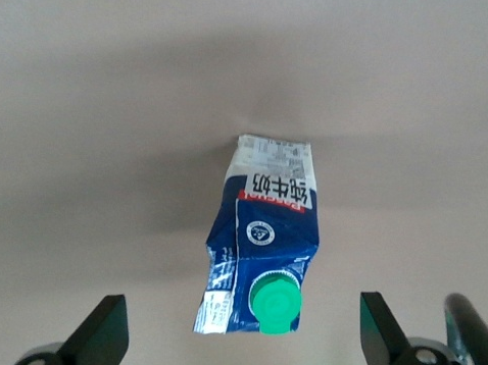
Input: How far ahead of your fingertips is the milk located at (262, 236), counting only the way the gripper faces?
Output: 7.7 cm
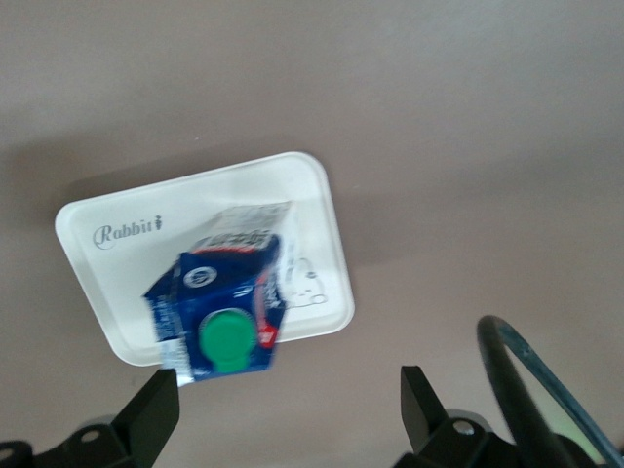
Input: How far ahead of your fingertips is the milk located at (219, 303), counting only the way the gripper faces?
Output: 5.0 cm
